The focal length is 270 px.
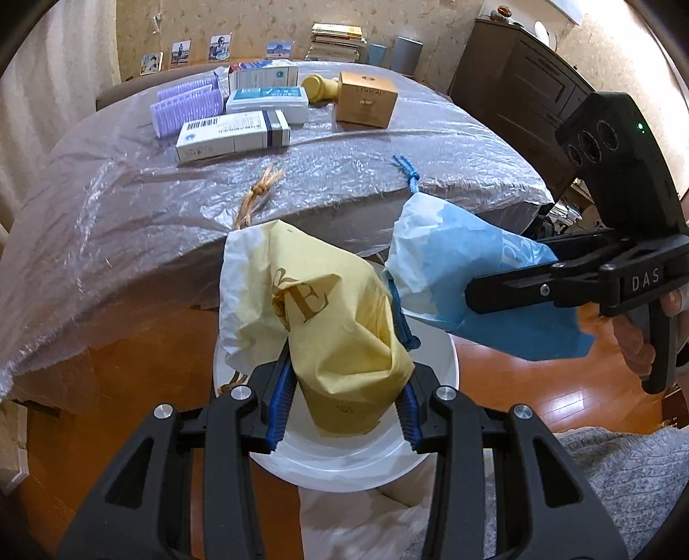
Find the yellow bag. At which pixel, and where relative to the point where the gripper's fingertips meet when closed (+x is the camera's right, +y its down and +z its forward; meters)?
(341, 326), offset (0.000, -0.018, -0.032)

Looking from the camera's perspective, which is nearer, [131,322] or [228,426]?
[228,426]

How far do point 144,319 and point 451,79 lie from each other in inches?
66.48

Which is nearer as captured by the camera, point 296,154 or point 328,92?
point 296,154

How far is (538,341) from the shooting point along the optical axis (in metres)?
0.105

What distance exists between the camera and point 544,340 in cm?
10.3

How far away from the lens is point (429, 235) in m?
0.121

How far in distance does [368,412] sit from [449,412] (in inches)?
1.65

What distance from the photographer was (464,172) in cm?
23.0

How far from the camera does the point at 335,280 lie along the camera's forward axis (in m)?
0.106

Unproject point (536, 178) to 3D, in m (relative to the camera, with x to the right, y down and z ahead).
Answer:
(0.289, -0.153, 0.291)

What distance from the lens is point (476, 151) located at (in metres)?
0.271

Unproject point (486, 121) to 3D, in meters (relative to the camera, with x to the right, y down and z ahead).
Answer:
(0.651, -0.720, 0.900)

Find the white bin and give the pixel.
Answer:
[345, 459]

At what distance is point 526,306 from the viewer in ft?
0.324

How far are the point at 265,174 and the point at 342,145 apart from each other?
79 mm

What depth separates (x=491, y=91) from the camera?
0.811 m

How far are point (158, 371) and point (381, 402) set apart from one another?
4.082ft
